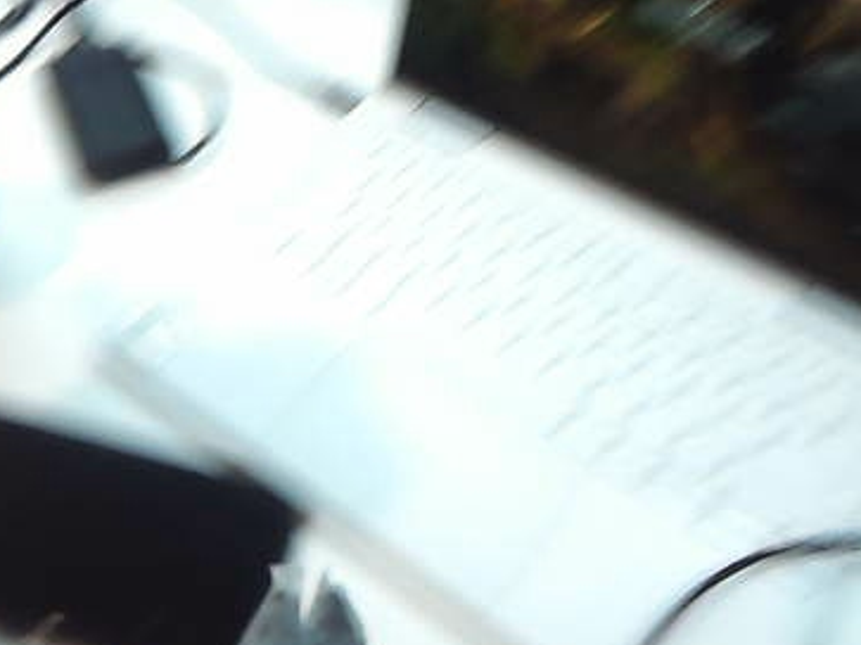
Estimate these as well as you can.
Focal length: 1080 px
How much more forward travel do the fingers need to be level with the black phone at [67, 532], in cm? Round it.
22 centimeters from the fingertips.
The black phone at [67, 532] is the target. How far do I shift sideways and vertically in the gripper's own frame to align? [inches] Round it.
The sideways and vertical offset from the gripper's axis to the black phone at [67, 532] is 5 inches to the left and 10 inches down.
